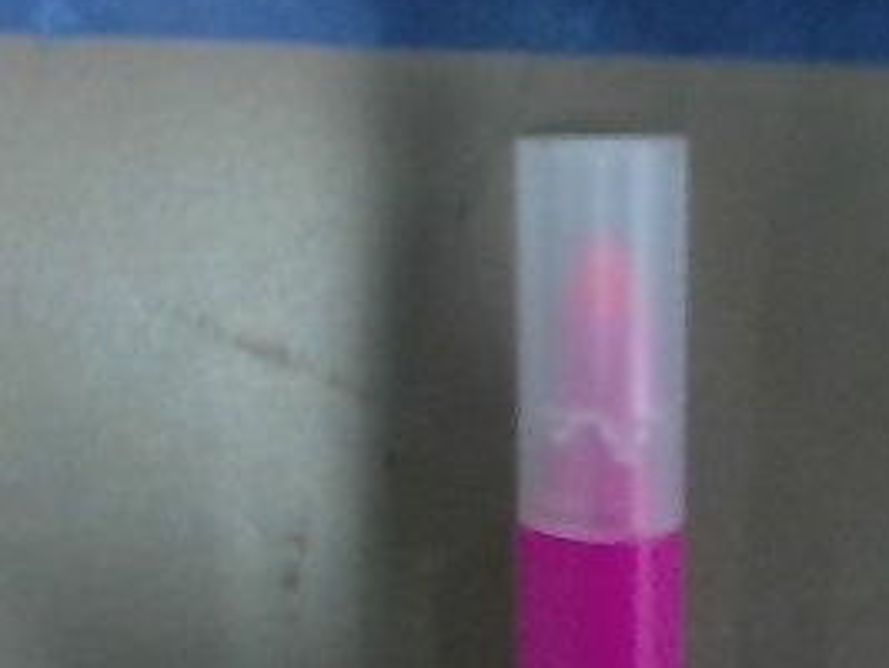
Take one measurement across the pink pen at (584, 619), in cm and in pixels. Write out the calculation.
True size ≈ 1.5 cm
Endpoints: (519, 619), (680, 619)
Size in the image = 680 − 519 = 161 px
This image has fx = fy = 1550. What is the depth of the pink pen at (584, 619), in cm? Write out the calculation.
Depth = focal length × true size ÷ size in the image = 1550 × 1.5 ÷ 161 = 14.4 cm
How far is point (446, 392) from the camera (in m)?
0.15
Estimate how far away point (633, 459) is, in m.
0.14
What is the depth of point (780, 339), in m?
0.15
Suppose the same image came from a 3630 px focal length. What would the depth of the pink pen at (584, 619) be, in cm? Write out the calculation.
Depth = focal length × true size ÷ size in the image = 3630 × 1.5 ÷ 161 = 33.8 cm
